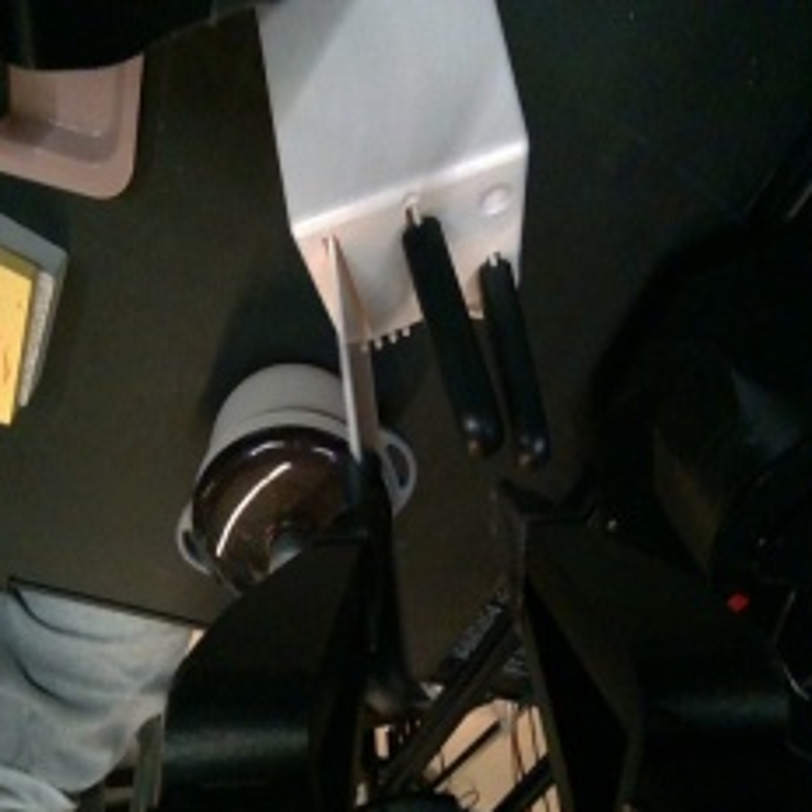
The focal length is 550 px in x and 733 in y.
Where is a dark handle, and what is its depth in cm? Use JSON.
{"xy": [463, 372], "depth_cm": 14.7}
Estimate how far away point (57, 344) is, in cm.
31.6
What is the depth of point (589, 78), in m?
0.275
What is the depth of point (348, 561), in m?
0.104
